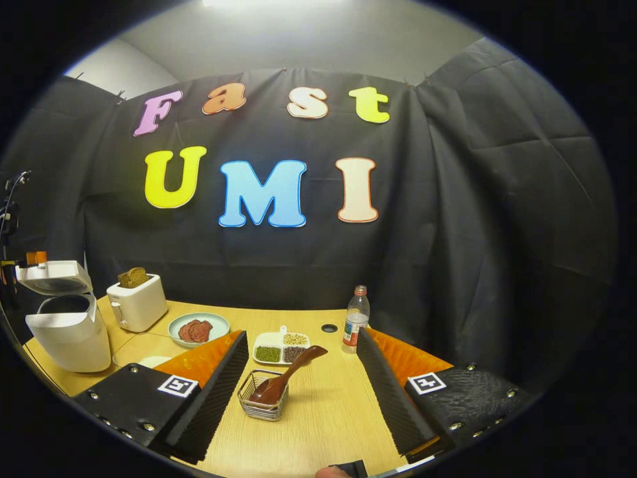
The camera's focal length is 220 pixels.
How far away does the spot at pixel (171,202) sit from the point where this was shot? Use centimeters. Format: JSON

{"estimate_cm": 75.9}

How far away does the spot at pixel (393,163) sit from the point where this was shot? Use centimeters. Format: JSON

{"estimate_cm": 82.8}

How far away does the spot at pixel (135,232) sit from the point where this was shot? Use centimeters. Format: JSON

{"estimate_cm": 73.2}

How far away does the spot at pixel (354,108) sit from the point where this was shot? Use centimeters. Format: JSON

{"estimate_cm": 80.1}

How far away does the spot at pixel (186,330) sit from the point where this was shot? Use centimeters. Format: JSON

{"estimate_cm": 50.6}

